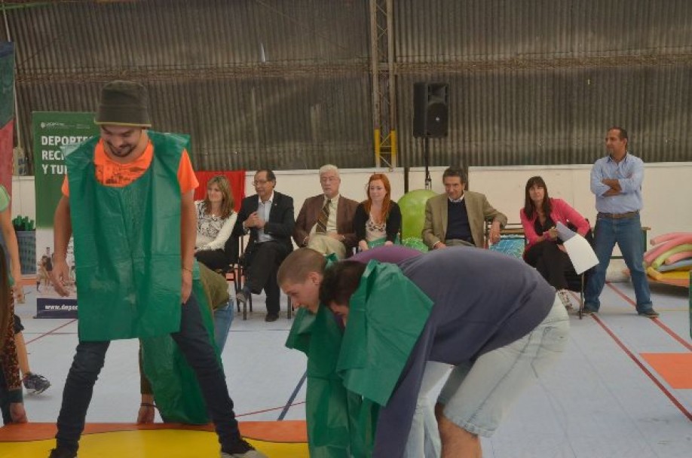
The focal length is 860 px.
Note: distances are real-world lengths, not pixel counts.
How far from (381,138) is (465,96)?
1.07m

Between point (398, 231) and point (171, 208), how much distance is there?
3529 mm

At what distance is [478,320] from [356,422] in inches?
21.6

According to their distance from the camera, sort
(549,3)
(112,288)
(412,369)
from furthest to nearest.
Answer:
(549,3) > (112,288) > (412,369)

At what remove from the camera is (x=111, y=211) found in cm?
289

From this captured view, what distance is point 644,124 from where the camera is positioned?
32.1 ft

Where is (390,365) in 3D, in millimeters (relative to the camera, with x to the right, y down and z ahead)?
(109, 337, 2127)

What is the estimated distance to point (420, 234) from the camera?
7.43 metres

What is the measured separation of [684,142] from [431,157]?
2864 mm

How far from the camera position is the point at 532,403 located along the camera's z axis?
4066 millimetres

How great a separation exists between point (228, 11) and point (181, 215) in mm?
7063

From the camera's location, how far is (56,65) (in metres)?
9.98

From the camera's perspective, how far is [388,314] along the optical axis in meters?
2.15

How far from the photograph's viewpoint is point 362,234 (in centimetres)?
633

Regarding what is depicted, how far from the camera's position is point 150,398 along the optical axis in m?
3.64

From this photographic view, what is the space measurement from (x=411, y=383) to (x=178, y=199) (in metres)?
1.22

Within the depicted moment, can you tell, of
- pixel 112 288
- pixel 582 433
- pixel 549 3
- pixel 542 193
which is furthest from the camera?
pixel 549 3

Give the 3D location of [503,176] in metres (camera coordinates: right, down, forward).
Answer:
(1.74, -0.58, 9.57)

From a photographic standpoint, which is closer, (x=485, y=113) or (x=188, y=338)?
(x=188, y=338)

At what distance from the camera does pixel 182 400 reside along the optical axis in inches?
135

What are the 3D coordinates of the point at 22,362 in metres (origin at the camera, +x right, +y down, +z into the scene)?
(-1.62, 0.67, 4.32)

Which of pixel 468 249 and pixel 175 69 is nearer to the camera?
pixel 468 249

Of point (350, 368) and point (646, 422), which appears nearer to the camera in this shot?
point (350, 368)
